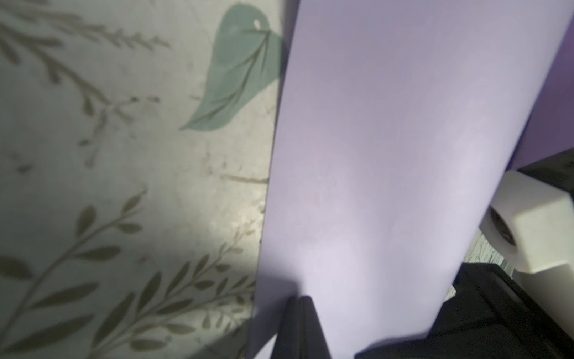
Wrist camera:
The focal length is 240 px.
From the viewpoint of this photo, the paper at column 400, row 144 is 76mm away.
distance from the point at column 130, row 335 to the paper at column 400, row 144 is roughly 91mm
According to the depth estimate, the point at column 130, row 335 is 64mm from the camera.
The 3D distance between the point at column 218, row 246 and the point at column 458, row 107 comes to 82mm.
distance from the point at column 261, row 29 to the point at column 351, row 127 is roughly 37mm
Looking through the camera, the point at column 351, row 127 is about 74mm away.
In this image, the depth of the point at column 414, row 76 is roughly 67mm.
